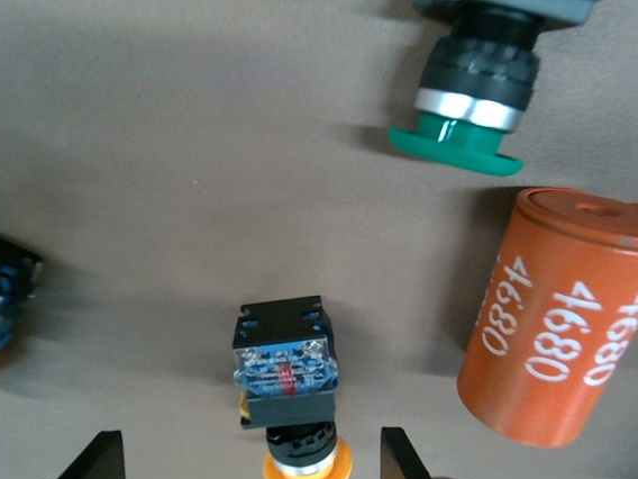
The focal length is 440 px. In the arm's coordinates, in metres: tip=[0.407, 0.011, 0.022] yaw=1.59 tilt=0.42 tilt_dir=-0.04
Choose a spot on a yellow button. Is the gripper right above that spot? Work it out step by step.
Yellow button: at (290, 399)
Going straight down, the gripper lands at: (259, 380)
Offset right in the picture ≈ 0.013 m
Offset up in the picture ≈ 0.020 m (measured in the arm's xy plane; from this camera angle, the point appears below the landing spot)
Picture right, in the arm's axes = (cos(yaw), sin(yaw)) = (cos(1.59), sin(1.59)) = (-0.019, 1.000)
Picture up, in the arm's axes = (-sin(yaw), cos(yaw)) = (-1.000, -0.019)
Move = offset right × picture right + offset up × picture up = 0.013 × (-0.019, 1.000) + 0.020 × (-1.000, -0.019) = (-0.020, 0.013) m
New position = tip + move = (0.407, 0.011) + (-0.020, 0.013) = (0.387, 0.024) m
Distance to move = √((-0.020)² + 0.013²) = 0.024 m
Lined up (within 0.02 m)? 0.024 ≥ 0.02, so no
